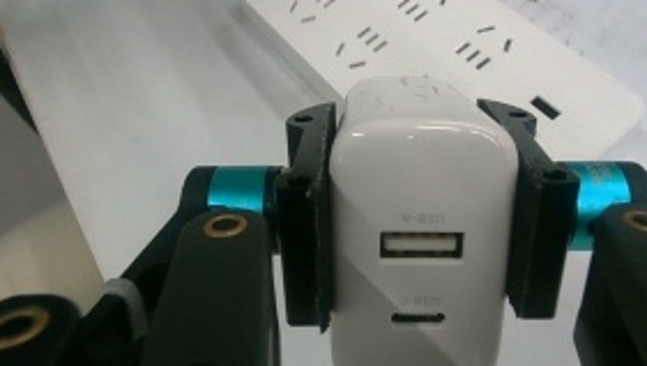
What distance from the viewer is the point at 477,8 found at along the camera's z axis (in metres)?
0.223

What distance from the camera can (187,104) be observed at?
0.287 metres

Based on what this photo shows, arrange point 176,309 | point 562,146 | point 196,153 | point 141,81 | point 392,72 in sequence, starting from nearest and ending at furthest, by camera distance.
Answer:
point 176,309 → point 562,146 → point 392,72 → point 196,153 → point 141,81

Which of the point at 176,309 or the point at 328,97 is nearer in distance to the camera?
the point at 176,309

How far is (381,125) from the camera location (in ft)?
0.288

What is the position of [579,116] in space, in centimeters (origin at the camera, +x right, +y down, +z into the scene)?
(9.9, -2.6, 18.5)

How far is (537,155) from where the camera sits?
9.2 centimetres

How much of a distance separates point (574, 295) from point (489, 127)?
135mm

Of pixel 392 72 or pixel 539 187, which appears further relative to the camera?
pixel 392 72

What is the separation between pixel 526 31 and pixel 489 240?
0.501 ft

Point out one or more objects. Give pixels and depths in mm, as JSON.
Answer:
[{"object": "charger", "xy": [422, 242], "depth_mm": 93}]

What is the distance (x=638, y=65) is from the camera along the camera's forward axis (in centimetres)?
22.1

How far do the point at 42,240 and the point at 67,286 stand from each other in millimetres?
48

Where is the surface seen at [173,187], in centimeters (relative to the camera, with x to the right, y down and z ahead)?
(-7.6, 0.2, 26.5)

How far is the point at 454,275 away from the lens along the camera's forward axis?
0.094 m

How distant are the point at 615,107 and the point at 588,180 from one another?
4.63 inches

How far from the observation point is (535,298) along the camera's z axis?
0.089 metres

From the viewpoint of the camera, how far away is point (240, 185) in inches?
3.81
